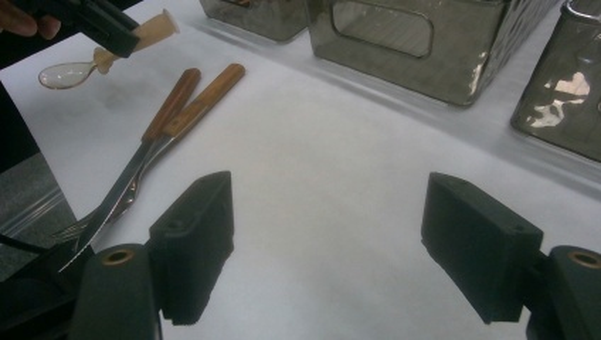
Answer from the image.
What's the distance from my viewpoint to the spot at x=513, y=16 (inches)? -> 7.2
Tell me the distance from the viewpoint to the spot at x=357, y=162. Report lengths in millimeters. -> 209
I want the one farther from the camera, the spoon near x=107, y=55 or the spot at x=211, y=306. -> spoon near x=107, y=55
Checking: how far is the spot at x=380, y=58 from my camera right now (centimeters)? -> 23.6
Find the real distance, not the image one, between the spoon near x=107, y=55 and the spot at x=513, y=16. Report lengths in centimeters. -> 30.1
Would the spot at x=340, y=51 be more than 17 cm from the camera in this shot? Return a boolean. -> True
